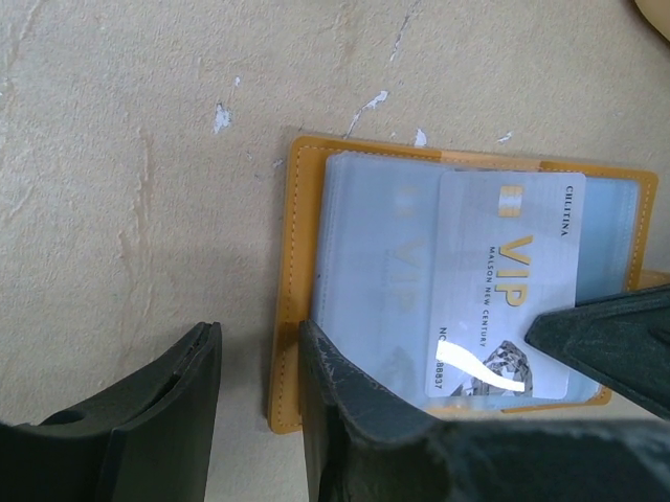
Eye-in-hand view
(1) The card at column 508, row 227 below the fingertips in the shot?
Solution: no
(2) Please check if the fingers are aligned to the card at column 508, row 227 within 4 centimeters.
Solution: no
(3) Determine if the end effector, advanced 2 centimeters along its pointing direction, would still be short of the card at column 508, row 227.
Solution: yes
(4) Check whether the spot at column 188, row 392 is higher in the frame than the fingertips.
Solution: no
